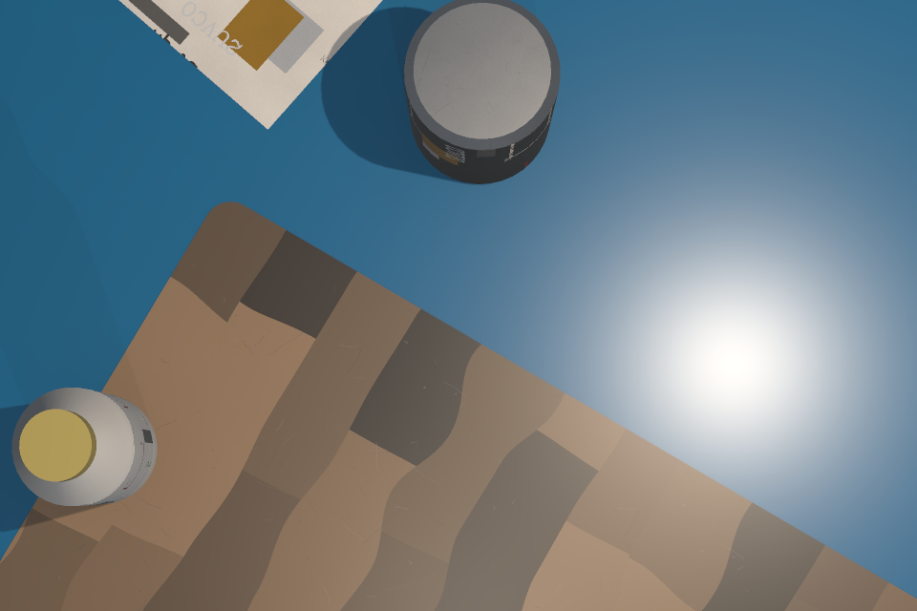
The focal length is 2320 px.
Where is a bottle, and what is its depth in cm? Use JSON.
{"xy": [83, 447], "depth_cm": 95.9}
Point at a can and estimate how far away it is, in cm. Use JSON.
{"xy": [481, 89], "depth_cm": 97.5}
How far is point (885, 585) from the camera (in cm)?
107.9
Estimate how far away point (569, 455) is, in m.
1.084
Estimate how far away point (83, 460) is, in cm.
95.9
